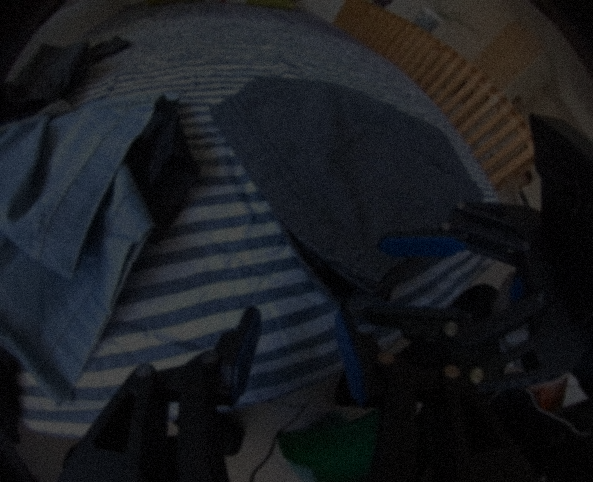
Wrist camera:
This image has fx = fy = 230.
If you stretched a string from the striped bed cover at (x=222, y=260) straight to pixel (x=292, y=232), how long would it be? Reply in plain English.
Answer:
It's about 5.4 centimeters.
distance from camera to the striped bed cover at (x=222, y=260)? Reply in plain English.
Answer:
Somewhere near 15.7 centimeters.
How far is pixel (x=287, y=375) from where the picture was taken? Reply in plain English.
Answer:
Somewhere near 14.1 centimeters.
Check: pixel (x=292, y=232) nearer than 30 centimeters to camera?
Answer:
yes
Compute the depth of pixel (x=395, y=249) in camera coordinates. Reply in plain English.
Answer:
I'd estimate 13.9 centimeters.
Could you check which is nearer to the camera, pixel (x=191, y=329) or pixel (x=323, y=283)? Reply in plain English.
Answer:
That's pixel (x=191, y=329).
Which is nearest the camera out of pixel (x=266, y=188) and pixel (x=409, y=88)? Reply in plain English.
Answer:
Pixel (x=266, y=188) is in front.
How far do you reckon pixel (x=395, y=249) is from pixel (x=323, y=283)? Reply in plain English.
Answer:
Roughly 5.9 centimeters in a straight line.
